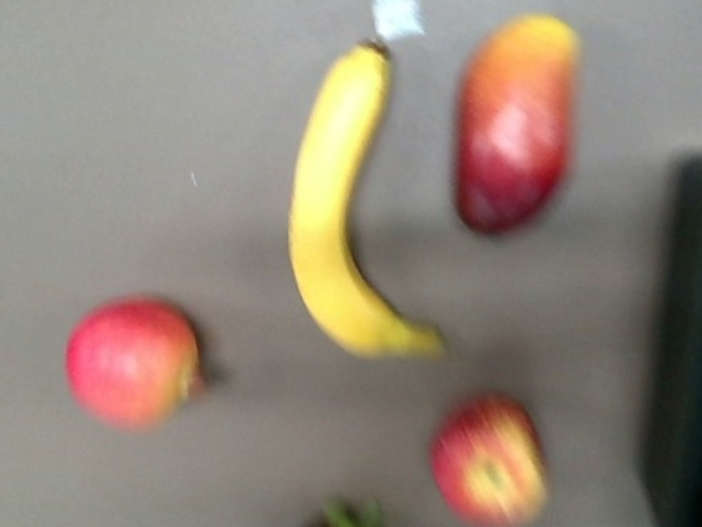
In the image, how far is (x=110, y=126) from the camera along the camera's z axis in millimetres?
443

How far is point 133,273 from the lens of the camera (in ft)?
1.525

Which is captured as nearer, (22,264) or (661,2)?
(661,2)

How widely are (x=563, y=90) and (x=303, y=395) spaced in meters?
0.254

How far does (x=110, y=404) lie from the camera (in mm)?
421

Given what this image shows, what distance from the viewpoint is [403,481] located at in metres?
0.476

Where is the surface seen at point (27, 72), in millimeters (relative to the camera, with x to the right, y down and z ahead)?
(-200, -118, 442)

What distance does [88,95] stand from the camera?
440 millimetres

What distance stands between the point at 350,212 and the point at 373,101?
3.00 inches

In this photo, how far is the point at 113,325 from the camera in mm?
416

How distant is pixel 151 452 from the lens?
496mm

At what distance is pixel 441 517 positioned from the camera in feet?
1.571

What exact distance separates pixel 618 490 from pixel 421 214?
0.232 metres

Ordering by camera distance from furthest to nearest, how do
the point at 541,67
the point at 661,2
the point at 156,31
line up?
the point at 156,31, the point at 661,2, the point at 541,67

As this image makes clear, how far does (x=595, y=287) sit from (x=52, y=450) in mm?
397

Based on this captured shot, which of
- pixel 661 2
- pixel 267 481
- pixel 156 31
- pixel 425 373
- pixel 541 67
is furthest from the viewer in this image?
pixel 267 481

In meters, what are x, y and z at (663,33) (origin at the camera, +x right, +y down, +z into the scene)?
(0.177, -0.130, 0.388)

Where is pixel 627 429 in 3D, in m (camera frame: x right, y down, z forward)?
(0.183, 0.110, 0.447)

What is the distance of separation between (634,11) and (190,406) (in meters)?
0.375

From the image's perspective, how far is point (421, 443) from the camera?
18.40 inches

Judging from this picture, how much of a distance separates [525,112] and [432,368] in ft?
0.587

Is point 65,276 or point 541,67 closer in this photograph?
point 541,67

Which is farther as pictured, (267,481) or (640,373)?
(267,481)
